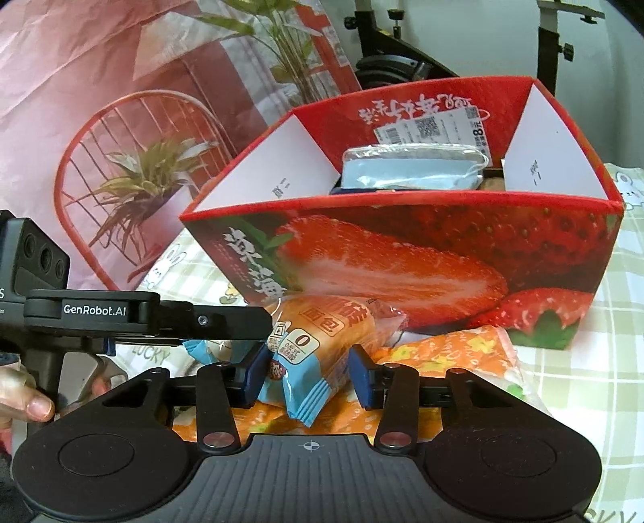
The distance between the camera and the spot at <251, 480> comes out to 4 cm.
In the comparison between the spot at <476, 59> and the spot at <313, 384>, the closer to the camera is the spot at <313, 384>.
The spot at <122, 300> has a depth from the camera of 12 cm.
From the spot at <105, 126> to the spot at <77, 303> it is 54 cm.
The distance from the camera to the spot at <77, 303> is 11 cm.
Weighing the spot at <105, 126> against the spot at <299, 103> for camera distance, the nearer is the spot at <105, 126>.
